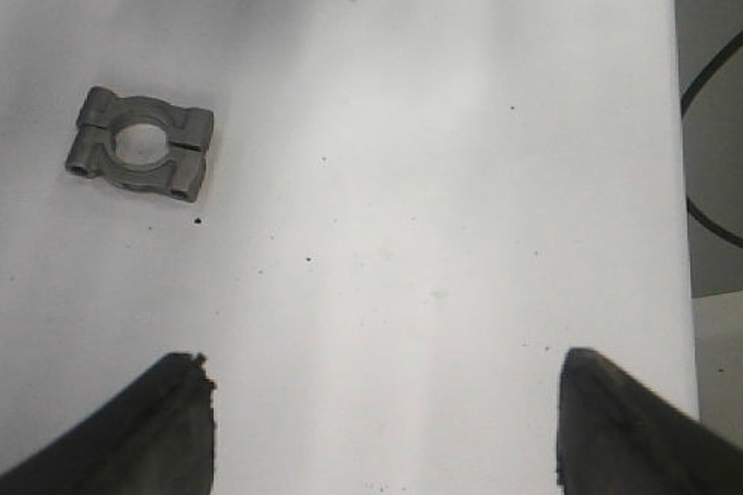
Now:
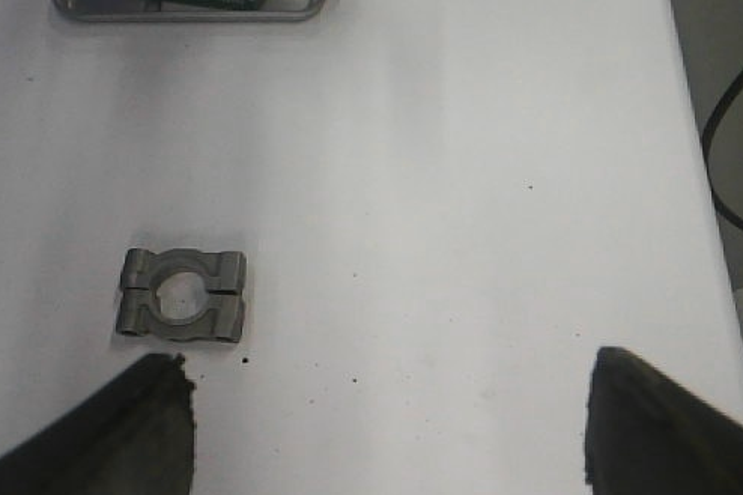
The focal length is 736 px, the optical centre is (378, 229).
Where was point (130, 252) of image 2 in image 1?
[93, 89]
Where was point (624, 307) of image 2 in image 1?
[586, 235]
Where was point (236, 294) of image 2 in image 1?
[200, 151]
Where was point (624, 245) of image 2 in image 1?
[595, 178]
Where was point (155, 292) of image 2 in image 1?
[114, 135]
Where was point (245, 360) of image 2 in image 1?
[198, 221]
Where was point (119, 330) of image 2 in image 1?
[69, 164]
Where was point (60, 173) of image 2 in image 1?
[30, 2]
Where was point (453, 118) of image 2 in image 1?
[447, 28]
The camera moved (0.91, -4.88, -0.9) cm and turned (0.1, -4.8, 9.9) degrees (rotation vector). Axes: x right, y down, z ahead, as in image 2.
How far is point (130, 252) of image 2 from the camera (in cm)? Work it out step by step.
In image 1: (93, 89)
Lens distortion: small
With the camera's turn undone = (93, 89) rotated by (-0.1, 4.8, -9.9) degrees = (143, 139)
Shift in y = 139 - 252 = -113 px
Pixels from centre = 139 - 229 = -90 px
Depth = (focal length × move down - pixels from centre × move ahead) / shift = (736 × (-4.88) - (-90) × (-0.9)) / (-113) = (-3591.68 - 81) / (-113) = -3672.68 / (-113) = 32.5 cm
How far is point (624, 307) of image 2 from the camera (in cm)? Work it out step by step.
In image 1: (586, 235)
Lens distortion: small
With the camera's turn undone = (586, 235) rotated by (-0.1, 4.8, -9.9) degrees = (652, 194)
Shift in y = 194 - 307 = -113 px
Pixels from centre = 194 - 229 = -35 px
Depth = (focal length × move down - pixels from centre × move ahead) / shift = (736 × (-4.88) - (-35) × (-0.9)) / (-113) = (-3591.68 - 31.5) / (-113) = -3623.18 / (-113) = 32.1 cm
